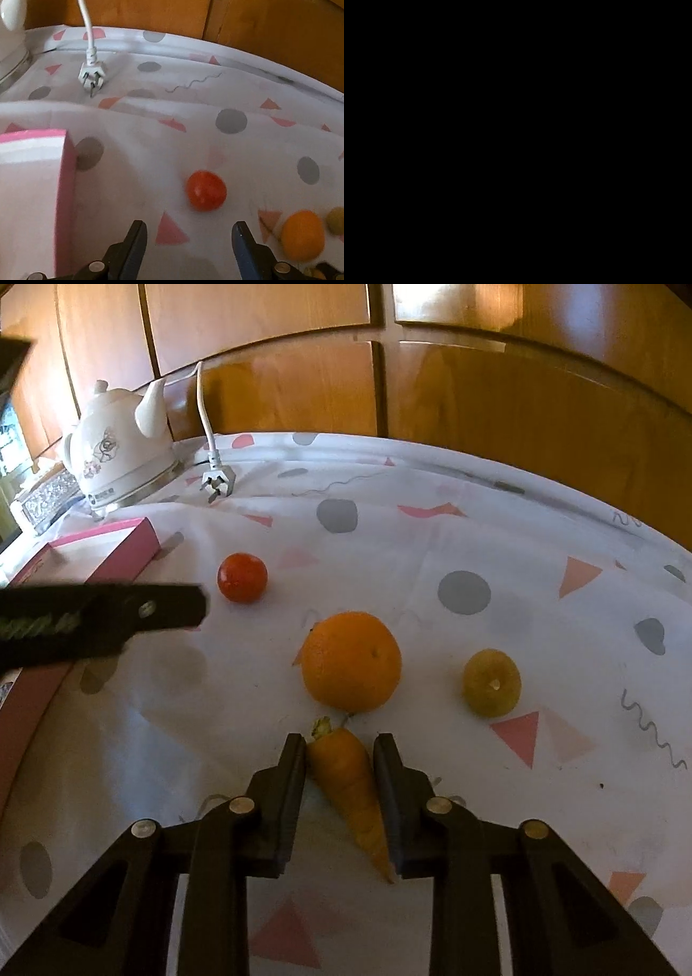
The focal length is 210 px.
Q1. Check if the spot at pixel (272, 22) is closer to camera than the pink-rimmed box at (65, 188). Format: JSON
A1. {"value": false}

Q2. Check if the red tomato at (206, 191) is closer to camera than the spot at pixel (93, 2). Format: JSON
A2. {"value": true}

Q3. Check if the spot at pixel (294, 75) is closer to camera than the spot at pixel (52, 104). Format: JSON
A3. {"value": false}

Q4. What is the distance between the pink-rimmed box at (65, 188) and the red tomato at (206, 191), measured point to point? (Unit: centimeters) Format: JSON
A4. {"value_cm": 9}

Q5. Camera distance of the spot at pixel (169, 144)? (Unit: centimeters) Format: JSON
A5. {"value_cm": 18}

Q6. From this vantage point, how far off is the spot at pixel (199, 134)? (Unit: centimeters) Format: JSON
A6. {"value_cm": 19}

